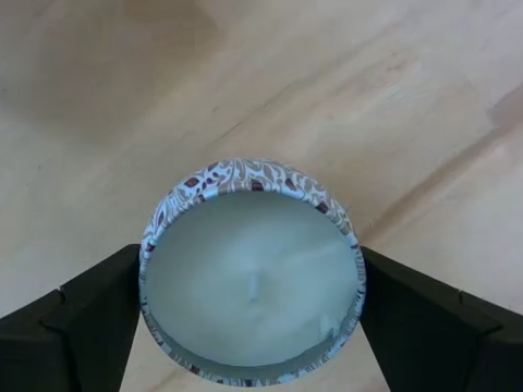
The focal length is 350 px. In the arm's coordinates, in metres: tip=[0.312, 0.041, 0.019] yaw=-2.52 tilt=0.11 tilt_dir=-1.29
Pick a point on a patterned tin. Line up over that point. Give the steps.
Patterned tin: at (252, 289)
Spot straight below the gripper: (248, 260)
Error right in the image ≈ -0.002 m
Error up in the image ≈ 0.002 m
Image right, in the arm's axes = (cos(yaw), sin(yaw)) = (cos(-2.52), sin(-2.52)) = (-0.813, -0.582)
Image up, in the arm's axes = (-sin(yaw), cos(yaw)) = (0.582, -0.813)
Move = error right · image right + error up · image up = -0.002 · (-0.813, -0.582) + 0.002 · (0.582, -0.813) = (0.003, 0.000) m
Target = tip + move = (0.312, 0.041) + (0.003, 0.000) = (0.315, 0.041) m
Distance to move = √(0.003² + 0.000²) = 0.003 m
Lined up to begin with (within 0.02 m)? 0.003 < 0.02, so yes
